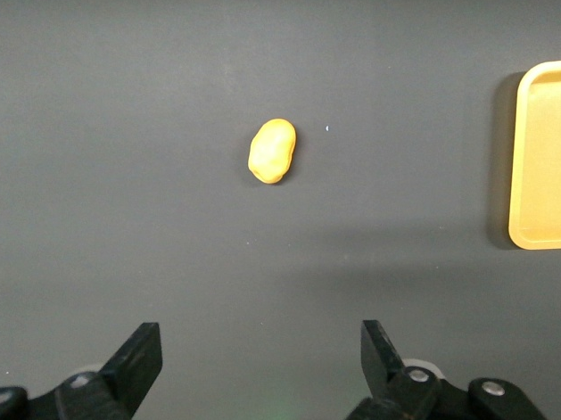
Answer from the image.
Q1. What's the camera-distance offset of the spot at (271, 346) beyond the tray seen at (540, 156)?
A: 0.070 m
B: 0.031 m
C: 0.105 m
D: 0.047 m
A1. C

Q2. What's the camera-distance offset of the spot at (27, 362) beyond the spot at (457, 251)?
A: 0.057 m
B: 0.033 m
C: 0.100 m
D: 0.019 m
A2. C

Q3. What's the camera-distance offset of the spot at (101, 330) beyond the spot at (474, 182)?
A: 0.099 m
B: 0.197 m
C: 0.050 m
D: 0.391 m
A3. A

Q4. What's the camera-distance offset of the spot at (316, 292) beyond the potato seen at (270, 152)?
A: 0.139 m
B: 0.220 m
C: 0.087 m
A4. C

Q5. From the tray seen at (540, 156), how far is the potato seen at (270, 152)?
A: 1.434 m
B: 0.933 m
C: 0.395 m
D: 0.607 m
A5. C

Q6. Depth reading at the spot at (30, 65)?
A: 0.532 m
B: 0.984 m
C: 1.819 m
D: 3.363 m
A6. A

